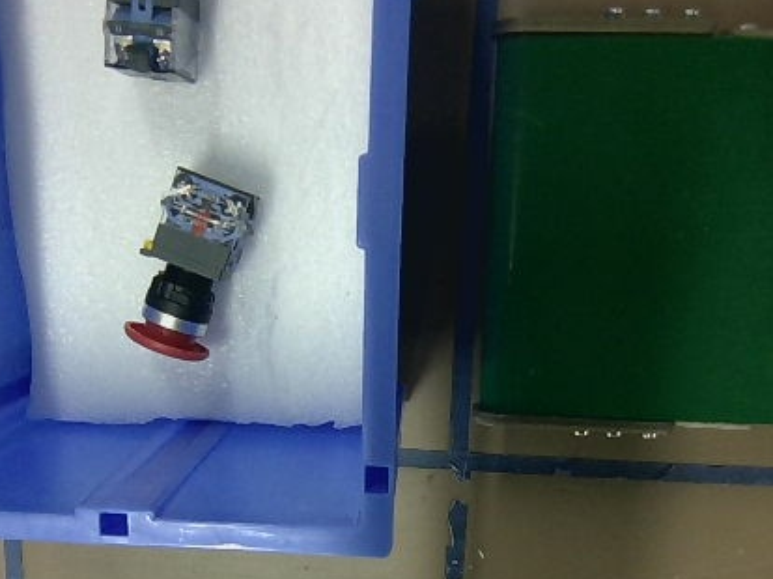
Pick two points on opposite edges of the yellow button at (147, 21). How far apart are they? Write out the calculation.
Real size ≈ 3.9 cm
Edges: (105, 21), (198, 21)
Size in the image = 198 - 105 = 93 px
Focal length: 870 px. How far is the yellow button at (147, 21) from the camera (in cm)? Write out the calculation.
Depth = focal length * real size / size in the image = 870 * 3.9 / 93 = 36.5 cm
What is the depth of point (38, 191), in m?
0.391
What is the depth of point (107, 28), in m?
0.340
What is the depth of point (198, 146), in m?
0.382
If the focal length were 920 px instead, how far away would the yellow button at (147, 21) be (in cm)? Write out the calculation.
Depth = focal length * real size / size in the image = 920 * 3.9 / 93 = 38.6 cm
